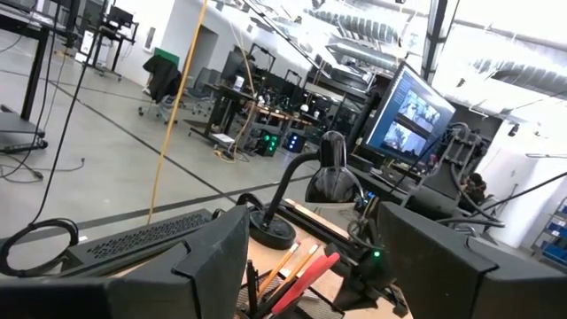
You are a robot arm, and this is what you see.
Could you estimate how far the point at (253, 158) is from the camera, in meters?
About 4.694 m.
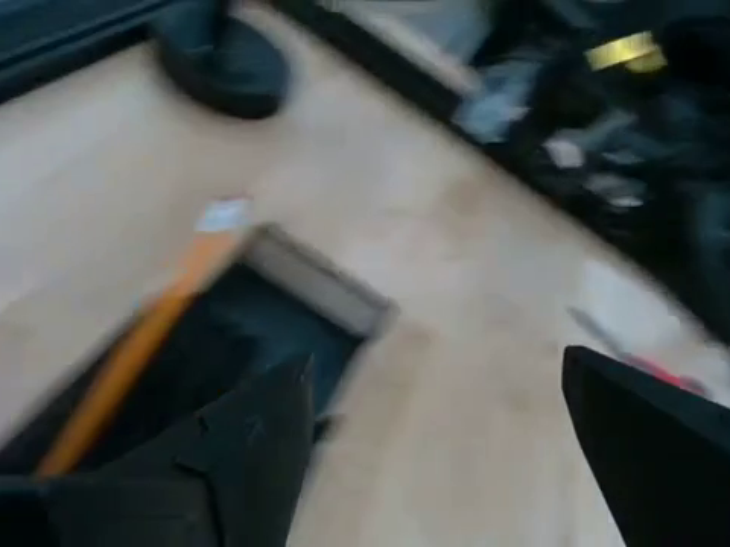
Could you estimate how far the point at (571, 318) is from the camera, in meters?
About 0.474 m.
